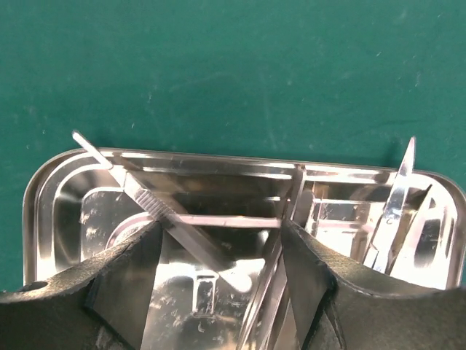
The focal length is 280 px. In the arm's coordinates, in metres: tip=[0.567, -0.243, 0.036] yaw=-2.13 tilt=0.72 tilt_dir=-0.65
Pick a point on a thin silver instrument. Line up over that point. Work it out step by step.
Thin silver instrument: at (194, 240)
Where the gripper would land: (221, 218)
Gap right in the picture: about -0.014 m
Gap up in the picture: about -0.011 m
Picture right, in the arm's axes = (cos(yaw), sin(yaw)) = (cos(-2.13), sin(-2.13)) = (-0.531, -0.848)
Picture up, in the arm's axes = (-sin(yaw), cos(yaw)) = (0.848, -0.531)
Move = gap right * picture right + gap up * picture up = -0.014 * (-0.531, -0.848) + (-0.011) * (0.848, -0.531) = (-0.002, 0.018) m
Target = tip + move = (0.567, -0.243) + (-0.002, 0.018) = (0.565, -0.225) m
Distance to move = sqrt((-0.002)^2 + 0.018^2) = 0.018 m
Lined up before the move (within 0.02 m)? 0.018 < 0.02, so yes
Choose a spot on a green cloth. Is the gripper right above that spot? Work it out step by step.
Green cloth: at (319, 80)
Where the gripper would land: (221, 218)
Gap right in the picture: about 0.054 m
Gap up in the picture: about 0.076 m
Picture right, in the arm's axes = (cos(yaw), sin(yaw)) = (cos(-2.13), sin(-2.13)) = (-0.531, -0.848)
Picture up, in the arm's axes = (-sin(yaw), cos(yaw)) = (0.848, -0.531)
Move = gap right * picture right + gap up * picture up = 0.054 * (-0.531, -0.848) + 0.076 * (0.848, -0.531) = (0.036, -0.086) m
Target = tip + move = (0.567, -0.243) + (0.036, -0.086) = (0.603, -0.329) m
Distance to move = sqrt(0.036^2 + (-0.086)^2) = 0.093 m
Lined up (within 0.02 m)? 0.093 >= 0.02, so no
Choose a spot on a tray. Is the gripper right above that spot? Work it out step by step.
Tray: at (78, 213)
Where the gripper would land: (221, 218)
Gap right in the picture: about -0.078 m
Gap up in the picture: about 0.003 m
Picture right, in the arm's axes = (cos(yaw), sin(yaw)) = (cos(-2.13), sin(-2.13)) = (-0.531, -0.848)
Picture up, in the arm's axes = (-sin(yaw), cos(yaw)) = (0.848, -0.531)
Move = gap right * picture right + gap up * picture up = -0.078 * (-0.531, -0.848) + 0.003 * (0.848, -0.531) = (0.044, 0.065) m
Target = tip + move = (0.567, -0.243) + (0.044, 0.065) = (0.611, -0.178) m
Distance to move = sqrt(0.044^2 + 0.065^2) = 0.078 m
Lined up (within 0.02 m)? 0.078 >= 0.02, so no
